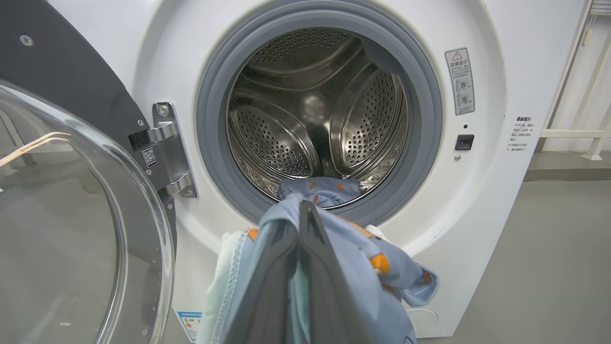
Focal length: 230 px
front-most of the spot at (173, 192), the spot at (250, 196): spot at (173, 192)
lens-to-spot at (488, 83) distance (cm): 27.6
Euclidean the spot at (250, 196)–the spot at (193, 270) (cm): 16.0
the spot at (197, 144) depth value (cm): 31.1
